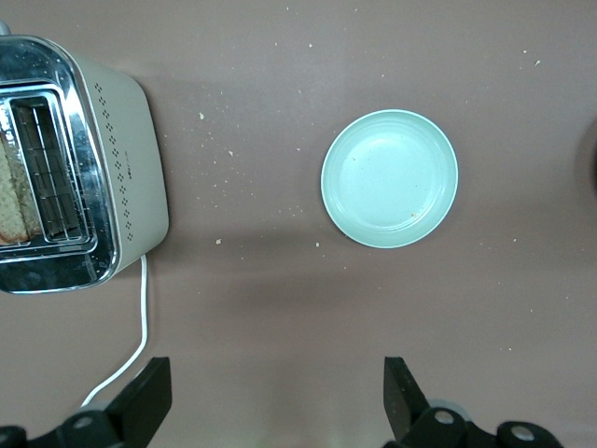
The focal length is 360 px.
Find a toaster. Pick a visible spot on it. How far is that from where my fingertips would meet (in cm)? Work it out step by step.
Where the fingertips would meet: pixel (278, 364), depth ~ 16.4 cm
Toaster: pixel (84, 209), depth ~ 35.5 cm
Forward = object depth - fingertip depth = 35.5 - 16.4 = 19.1 cm
Right of the fingertips ~ -20.5 cm
Down from the fingertips ~ -8.1 cm
Straight-line distance = sqrt(forward**2 + right**2 + down**2) = sqrt(19.1**2 + (-20.5)**2 + (-8.1)**2) = 29.2 cm
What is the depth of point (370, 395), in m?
0.619
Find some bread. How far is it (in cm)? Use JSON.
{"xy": [20, 221], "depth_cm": 34.8}
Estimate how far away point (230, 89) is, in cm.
50.5
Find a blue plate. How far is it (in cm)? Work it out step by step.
Position in the image: (390, 167)
Edges: (389, 110), (389, 247)
Span in pixels = 247 - 110 = 137 px
Real span ~ 19.8 cm
Depth = focal length * real span / span in pixels = 360 * 19.8 / 137 = 52.0 cm
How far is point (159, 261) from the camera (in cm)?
55.7
